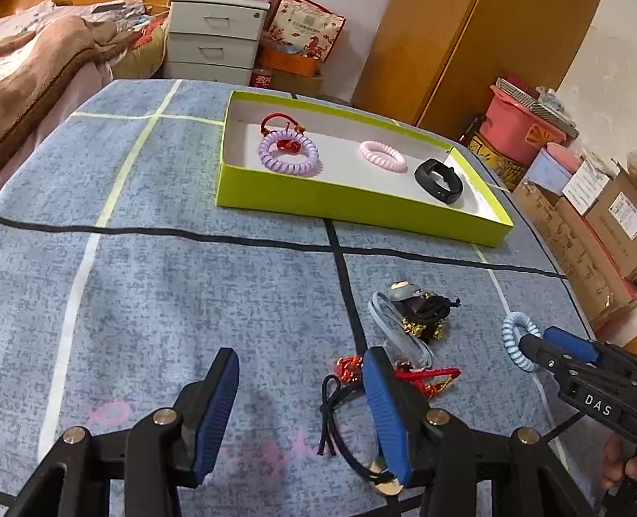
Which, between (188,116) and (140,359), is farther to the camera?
(188,116)

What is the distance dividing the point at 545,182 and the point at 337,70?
128.5cm

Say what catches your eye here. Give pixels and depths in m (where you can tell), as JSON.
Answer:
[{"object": "wardrobe", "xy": [487, 9]}, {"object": "pink ring", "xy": [382, 155]}, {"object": "green tray", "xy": [356, 209], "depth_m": 0.229}, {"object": "purple coil ring", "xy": [288, 154]}, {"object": "black band", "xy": [439, 179]}]

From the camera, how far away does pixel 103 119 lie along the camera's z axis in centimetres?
24.3

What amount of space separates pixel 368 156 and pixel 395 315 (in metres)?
0.188

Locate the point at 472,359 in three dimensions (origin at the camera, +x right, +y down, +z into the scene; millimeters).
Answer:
(104, 66, 188)

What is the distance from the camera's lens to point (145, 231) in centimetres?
17.2

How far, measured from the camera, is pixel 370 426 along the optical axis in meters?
0.139

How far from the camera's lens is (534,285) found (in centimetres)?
27.8

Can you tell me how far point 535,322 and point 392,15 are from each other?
64.90 inches

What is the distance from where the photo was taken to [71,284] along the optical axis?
0.132 m

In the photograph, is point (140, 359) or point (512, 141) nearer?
point (140, 359)

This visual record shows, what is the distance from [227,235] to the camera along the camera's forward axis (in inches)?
7.56

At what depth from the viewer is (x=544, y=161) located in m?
0.847

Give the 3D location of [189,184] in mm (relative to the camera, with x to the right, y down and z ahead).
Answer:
(-93, -55, 215)

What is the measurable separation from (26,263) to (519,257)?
1.403 ft

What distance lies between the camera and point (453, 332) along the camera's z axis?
0.655 ft
